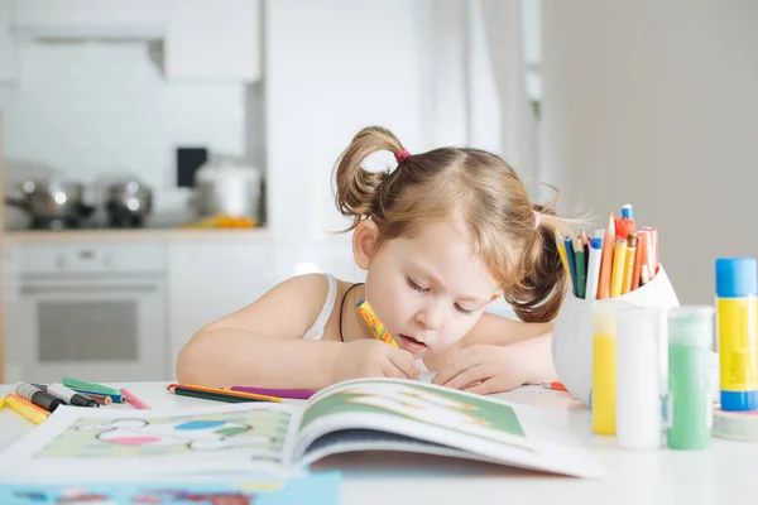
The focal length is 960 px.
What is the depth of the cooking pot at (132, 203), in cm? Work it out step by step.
Edge pixels: (129, 178), (129, 228)
True size across the view ≈ 20.3 cm
Size in the image = 228 − 178 = 50 px
Depth = focal length × true size ÷ size in the image = 960 × 20.3 ÷ 50 = 389.8 cm
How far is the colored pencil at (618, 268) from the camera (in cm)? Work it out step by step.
Edge pixels: (622, 239), (614, 297)
True size across the view ≈ 5.1 cm
Size in the image = √((622 − 614)² + (297 − 239)²) = 59 px
Depth = focal length × true size ÷ size in the image = 960 × 5.1 ÷ 59 = 83.0 cm
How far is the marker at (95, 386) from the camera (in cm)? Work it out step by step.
Edge pixels: (61, 381), (121, 393)
True size across the view ≈ 6.0 cm
Size in the image = √((121 − 61)² + (393 − 381)²) = 61 px
Depth = focal length × true size ÷ size in the image = 960 × 6.0 ÷ 61 = 94.4 cm
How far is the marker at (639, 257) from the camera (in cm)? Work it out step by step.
Edge pixels: (642, 231), (636, 289)
True size across the view ≈ 5.1 cm
Size in the image = √((642 − 636)² + (289 − 231)²) = 58 px
Depth = focal length × true size ÷ size in the image = 960 × 5.1 ÷ 58 = 84.4 cm
